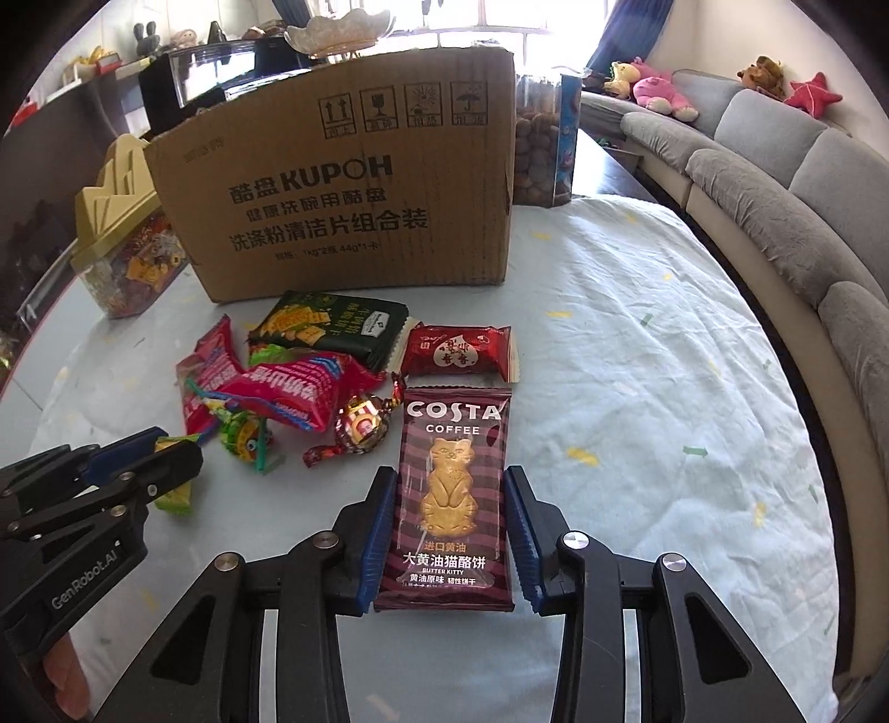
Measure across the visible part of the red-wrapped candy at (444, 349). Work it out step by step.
Physical size ≈ 5.5 cm
Endpoints: (405, 347), (516, 355)
Size in pixels = √((516 - 405)² + (355 - 347)²) = 111 px
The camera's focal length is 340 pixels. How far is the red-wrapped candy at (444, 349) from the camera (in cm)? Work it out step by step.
Depth = focal length × physical size / size in pixels = 340 × 5.5 / 111 = 16.8 cm
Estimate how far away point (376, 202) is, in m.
0.165
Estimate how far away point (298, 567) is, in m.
0.063
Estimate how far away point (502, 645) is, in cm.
9.7
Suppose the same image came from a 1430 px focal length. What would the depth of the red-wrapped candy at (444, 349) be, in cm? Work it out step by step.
Depth = focal length × physical size / size in pixels = 1430 × 5.5 / 111 = 70.9 cm
